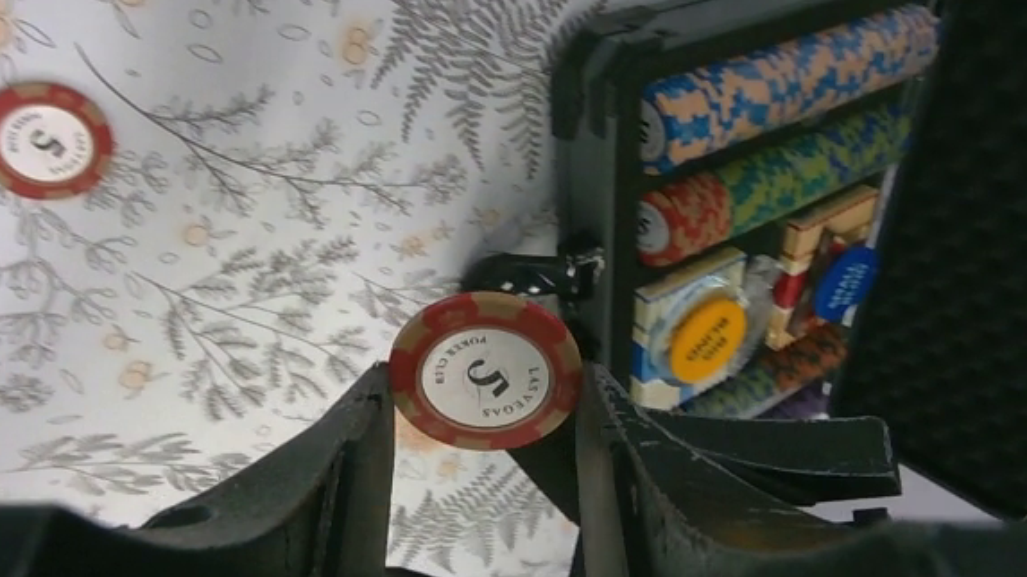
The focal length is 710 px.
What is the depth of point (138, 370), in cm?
28.9
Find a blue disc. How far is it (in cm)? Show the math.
Location: (846, 282)
Opposite edges: (818, 316), (873, 250)
Apparent size = √((873 - 818)² + (316 - 250)²) = 86 px
True size ≈ 4.9 cm
Distance = focal length · true size / apparent size = 710 · 4.9 / 86 = 40.5 cm
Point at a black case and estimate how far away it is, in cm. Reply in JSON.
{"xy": [954, 352], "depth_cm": 43.9}
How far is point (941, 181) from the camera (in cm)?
39.7
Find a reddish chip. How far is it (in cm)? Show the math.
Location: (483, 362)
Opposite edges: (389, 370), (581, 370)
Apparent size = 581 - 389 = 192 px
True size ≈ 3.9 cm
Distance = focal length · true size / apparent size = 710 · 3.9 / 192 = 14.4 cm
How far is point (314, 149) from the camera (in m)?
0.280
